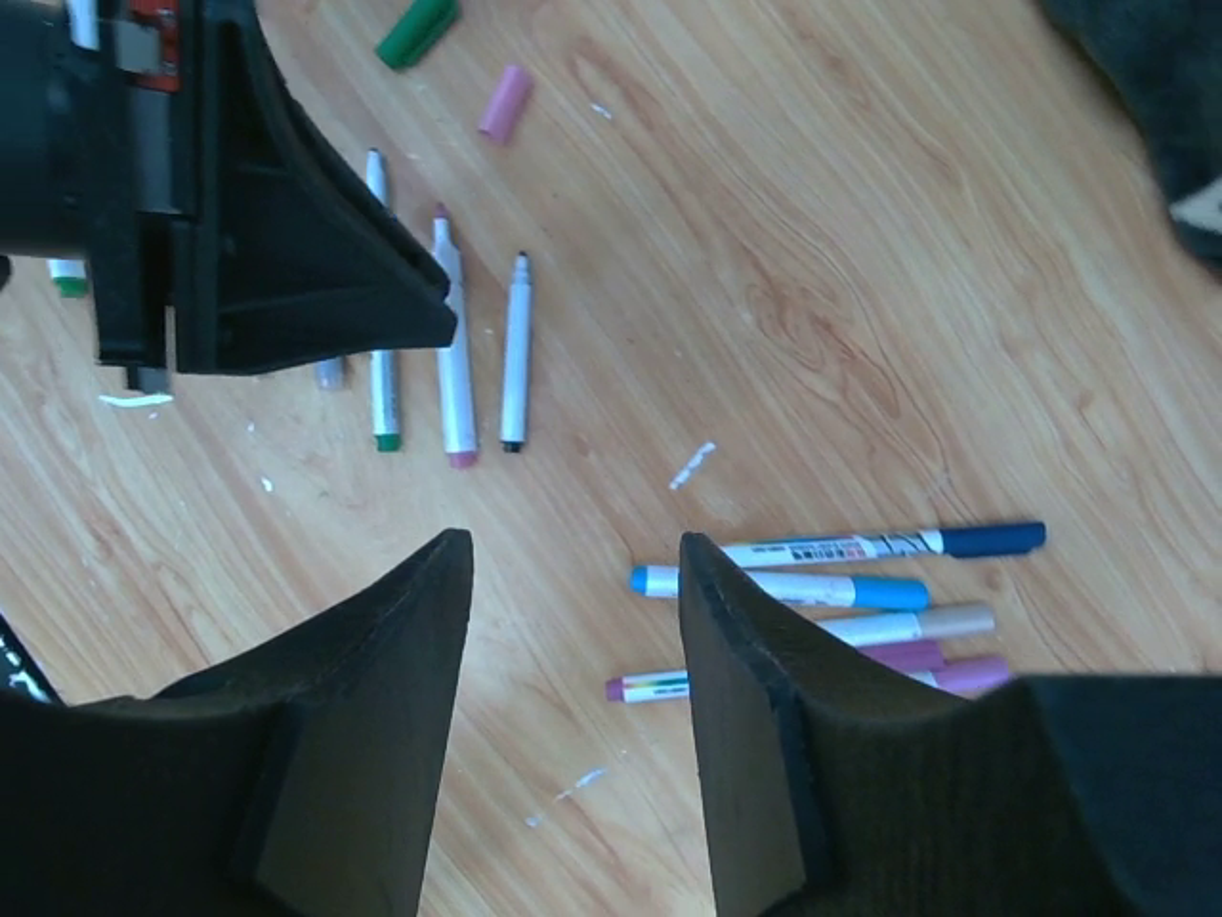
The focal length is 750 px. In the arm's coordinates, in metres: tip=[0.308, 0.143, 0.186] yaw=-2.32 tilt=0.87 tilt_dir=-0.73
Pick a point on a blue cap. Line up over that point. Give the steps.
Blue cap: at (875, 593)
Going straight down, the gripper lands at: (602, 500)
Offset right in the image ~ 0.113 m
Offset up in the image ~ -0.038 m
Image right, in the arm's axes = (cos(yaw), sin(yaw)) = (cos(-2.32), sin(-2.32)) = (-0.681, -0.732)
Image up, in the arm's axes = (-sin(yaw), cos(yaw)) = (0.732, -0.681)
Move = offset right * image right + offset up * image up = 0.113 * (-0.681, -0.732) + (-0.038) * (0.732, -0.681) = (-0.105, -0.057) m
Target = tip + move = (0.308, 0.143) + (-0.105, -0.057) = (0.203, 0.086) m
Distance to move = sqrt((-0.105)**2 + (-0.057)**2) = 0.119 m
Lined up already (within 0.02 m)? 0.119 >= 0.02, so no
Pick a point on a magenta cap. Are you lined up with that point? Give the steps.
Magenta cap: at (506, 104)
Going straight down, the gripper lands at: (602, 500)
Offset right in the image ~ -0.039 m
Offset up in the image ~ 0.166 m
Image right, in the arm's axes = (cos(yaw), sin(yaw)) = (cos(-2.32), sin(-2.32)) = (-0.681, -0.732)
Image up, in the arm's axes = (-sin(yaw), cos(yaw)) = (0.732, -0.681)
Move = offset right * image right + offset up * image up = -0.039 * (-0.681, -0.732) + 0.166 * (0.732, -0.681) = (0.148, -0.084) m
Target = tip + move = (0.308, 0.143) + (0.148, -0.084) = (0.456, 0.059) m
Distance to move = sqrt(0.148**2 + (-0.084)**2) = 0.170 m
Lined up (within 0.02 m)? 0.170 >= 0.02, so no
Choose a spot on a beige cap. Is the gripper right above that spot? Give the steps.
Beige cap: at (944, 621)
Going straight down, the gripper lands at: (602, 500)
Offset right in the image ~ 0.141 m
Offset up in the image ~ -0.050 m
Image right, in the arm's axes = (cos(yaw), sin(yaw)) = (cos(-2.32), sin(-2.32)) = (-0.681, -0.732)
Image up, in the arm's axes = (-sin(yaw), cos(yaw)) = (0.732, -0.681)
Move = offset right * image right + offset up * image up = 0.141 * (-0.681, -0.732) + (-0.050) * (0.732, -0.681) = (-0.133, -0.069) m
Target = tip + move = (0.308, 0.143) + (-0.133, -0.069) = (0.175, 0.074) m
Distance to move = sqrt((-0.133)**2 + (-0.069)**2) = 0.150 m
Lined up (within 0.02 m)? 0.150 >= 0.02, so no
